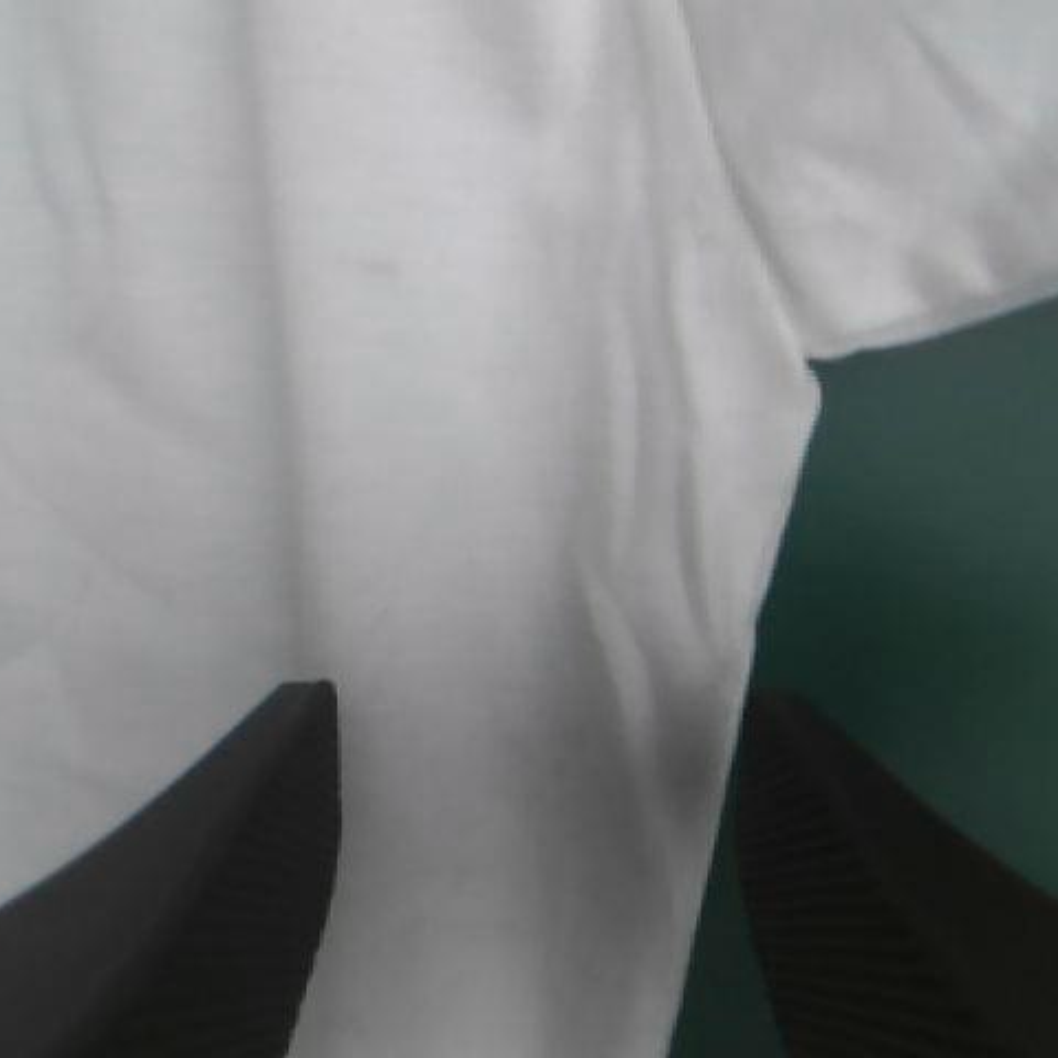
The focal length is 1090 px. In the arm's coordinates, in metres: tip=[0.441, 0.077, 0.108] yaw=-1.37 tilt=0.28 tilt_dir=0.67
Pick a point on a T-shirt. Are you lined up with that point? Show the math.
T-shirt: at (360, 342)
Where the gripper would land: (557, 700)
Error right in the picture ≈ -0.028 m
Error up in the picture ≈ 0.047 m
Picture right, in the arm's axes = (cos(yaw), sin(yaw)) = (cos(-1.37), sin(-1.37)) = (0.199, -0.980)
Picture up, in the arm's axes = (-sin(yaw), cos(yaw)) = (0.980, 0.199)
Move = error right × picture right + error up × picture up = -0.028 × (0.199, -0.980) + 0.047 × (0.980, 0.199) = (0.040, 0.037) m
Goal = tip + move = (0.441, 0.077) + (0.040, 0.037) = (0.481, 0.114) m
Length of the move = √(0.040² + 0.037²) = 0.054 m
Lined up (within 0.02 m)? 0.054 ≥ 0.02, so no
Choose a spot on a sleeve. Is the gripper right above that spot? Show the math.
Sleeve: at (942, 164)
Where the gripper would land: (557, 700)
Error right in the picture ≈ 0.044 m
Error up in the picture ≈ 0.070 m
Picture right, in the arm's axes = (cos(yaw), sin(yaw)) = (cos(-1.37), sin(-1.37)) = (0.199, -0.980)
Picture up, in the arm's axes = (-sin(yaw), cos(yaw)) = (0.980, 0.199)
Move = error right × picture right + error up × picture up = 0.044 × (0.199, -0.980) + 0.070 × (0.980, 0.199) = (0.077, -0.029) m
Goal = tip + move = (0.441, 0.077) + (0.077, -0.029) = (0.518, 0.048) m
Length of the move = √(0.077² + (-0.029)²) = 0.082 m
Lined up (within 0.02 m)? 0.082 ≥ 0.02, so no
